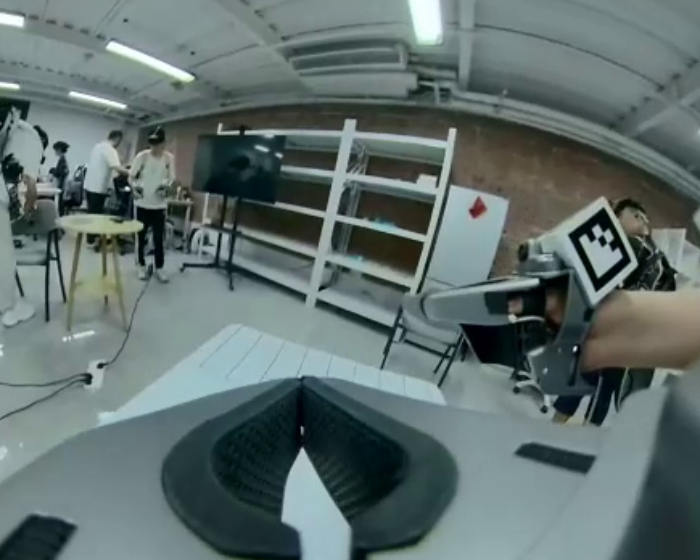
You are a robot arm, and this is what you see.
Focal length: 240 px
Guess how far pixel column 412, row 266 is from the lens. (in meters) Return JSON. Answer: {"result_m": 2.77}
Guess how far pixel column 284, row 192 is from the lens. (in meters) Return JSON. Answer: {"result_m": 3.15}
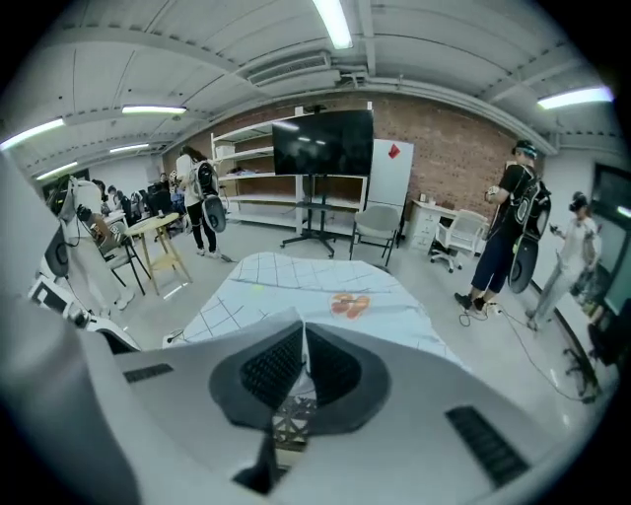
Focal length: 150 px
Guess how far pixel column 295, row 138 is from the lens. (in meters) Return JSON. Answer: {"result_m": 1.57}
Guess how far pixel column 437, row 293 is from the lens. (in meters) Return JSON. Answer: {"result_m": 1.29}
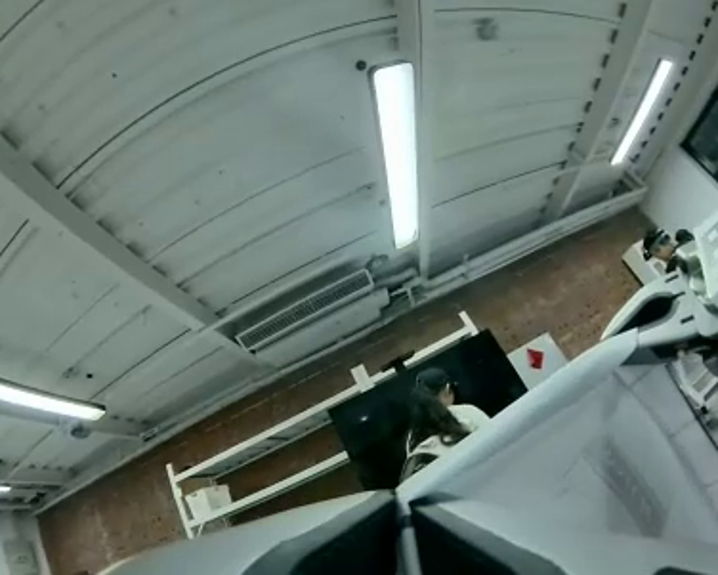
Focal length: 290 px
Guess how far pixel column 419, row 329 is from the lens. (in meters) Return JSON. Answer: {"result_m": 2.95}
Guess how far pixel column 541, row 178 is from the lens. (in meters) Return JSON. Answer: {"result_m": 2.71}
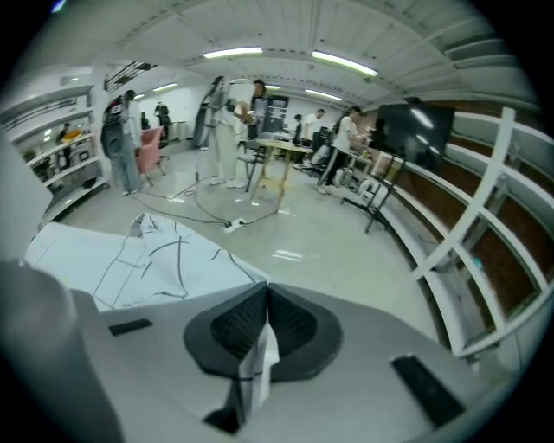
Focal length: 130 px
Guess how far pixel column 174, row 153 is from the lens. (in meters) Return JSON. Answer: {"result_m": 3.25}
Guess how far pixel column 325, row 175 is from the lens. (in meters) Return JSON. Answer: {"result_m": 2.19}
